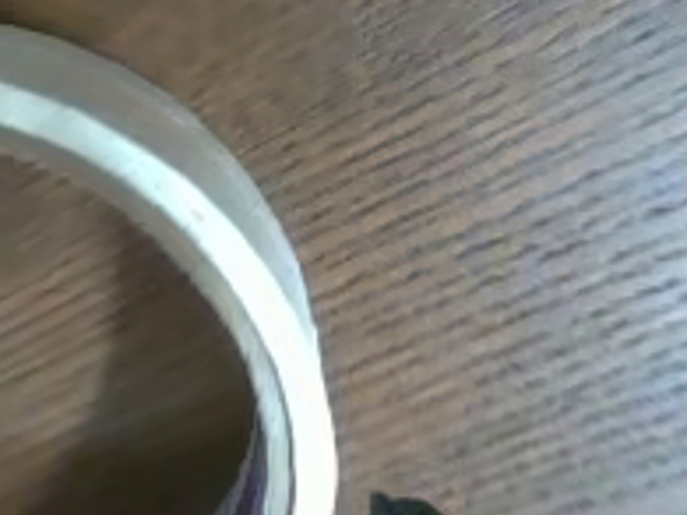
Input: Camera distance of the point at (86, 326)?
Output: Around 143 millimetres
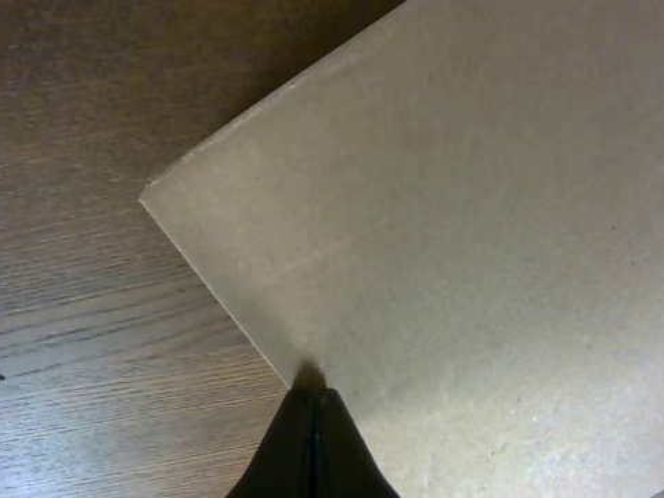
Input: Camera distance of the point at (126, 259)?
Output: Around 184 millimetres
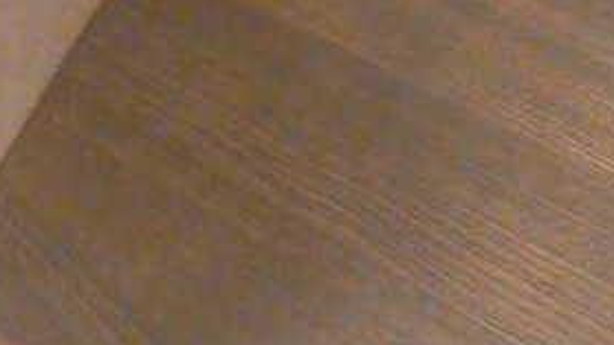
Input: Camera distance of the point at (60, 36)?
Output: Around 544 millimetres
